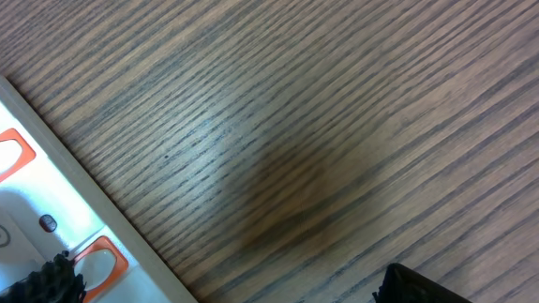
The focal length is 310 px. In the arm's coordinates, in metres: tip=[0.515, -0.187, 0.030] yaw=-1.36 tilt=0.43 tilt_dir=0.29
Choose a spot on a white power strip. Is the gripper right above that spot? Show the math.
White power strip: at (142, 301)
Spot straight below the gripper: (239, 250)
Error right in the image ≈ -0.034 m
Error up in the image ≈ -0.013 m
Image right, in the arm's axes = (cos(yaw), sin(yaw)) = (cos(-1.36), sin(-1.36)) = (0.209, -0.978)
Image up, in the arm's axes = (-sin(yaw), cos(yaw)) = (0.978, 0.209)
Move = error right × image right + error up × image up = -0.034 × (0.209, -0.978) + (-0.013) × (0.978, 0.209) = (-0.020, 0.031) m
Goal = tip + move = (0.515, -0.187) + (-0.020, 0.031) = (0.495, -0.156) m
Distance to move = √((-0.020)² + 0.031²) = 0.037 m
Lined up (within 0.02 m)? 0.037 ≥ 0.02, so no
